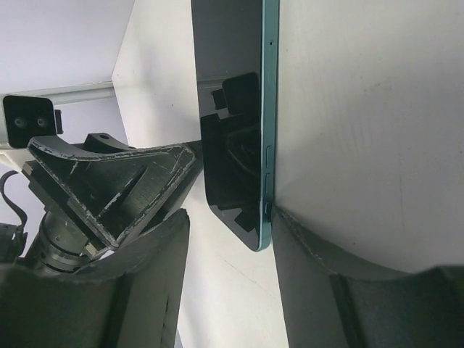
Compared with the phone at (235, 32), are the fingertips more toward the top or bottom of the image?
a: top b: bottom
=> b: bottom
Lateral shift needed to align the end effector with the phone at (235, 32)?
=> 0.1 inches right
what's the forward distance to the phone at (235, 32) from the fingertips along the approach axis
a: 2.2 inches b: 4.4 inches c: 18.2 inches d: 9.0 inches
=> a: 2.2 inches
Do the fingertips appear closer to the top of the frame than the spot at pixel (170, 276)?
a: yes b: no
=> a: yes
